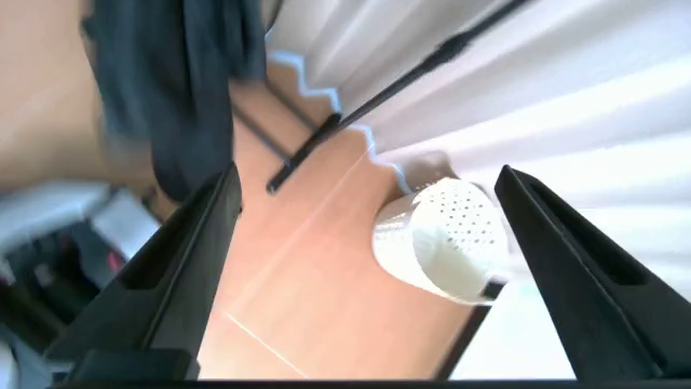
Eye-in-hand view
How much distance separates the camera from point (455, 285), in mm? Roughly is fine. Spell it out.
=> one thousand two hundred fifty-four millimetres
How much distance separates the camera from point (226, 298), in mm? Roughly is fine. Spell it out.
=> one thousand one hundred twenty-two millimetres
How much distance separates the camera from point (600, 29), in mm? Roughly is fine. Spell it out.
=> five hundred ninety-two millimetres
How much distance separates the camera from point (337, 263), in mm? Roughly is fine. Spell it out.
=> one thousand two hundred eighty-seven millimetres
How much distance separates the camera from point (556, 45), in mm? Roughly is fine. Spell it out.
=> six hundred sixty-four millimetres
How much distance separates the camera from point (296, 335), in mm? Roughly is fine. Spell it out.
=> one thousand one hundred ninety-nine millimetres
